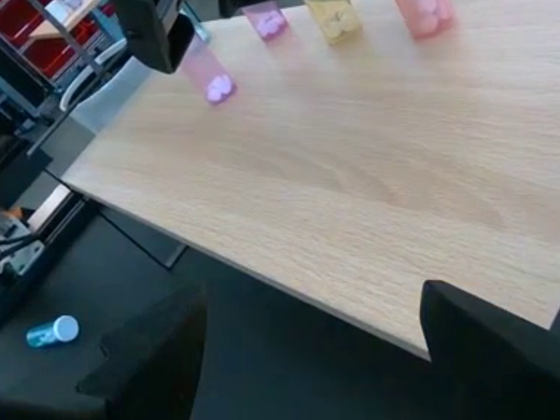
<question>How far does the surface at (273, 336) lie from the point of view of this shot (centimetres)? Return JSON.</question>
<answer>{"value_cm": 37.0}</answer>
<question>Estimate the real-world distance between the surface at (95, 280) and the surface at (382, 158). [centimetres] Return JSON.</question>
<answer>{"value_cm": 45.6}</answer>
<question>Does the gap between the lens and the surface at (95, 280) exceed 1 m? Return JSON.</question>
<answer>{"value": false}</answer>
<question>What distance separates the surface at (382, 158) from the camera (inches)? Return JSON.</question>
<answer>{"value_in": 8.2}</answer>
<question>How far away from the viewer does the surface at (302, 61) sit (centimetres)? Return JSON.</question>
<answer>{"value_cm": 30.2}</answer>
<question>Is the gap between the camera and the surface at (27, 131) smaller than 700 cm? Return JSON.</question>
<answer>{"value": true}</answer>
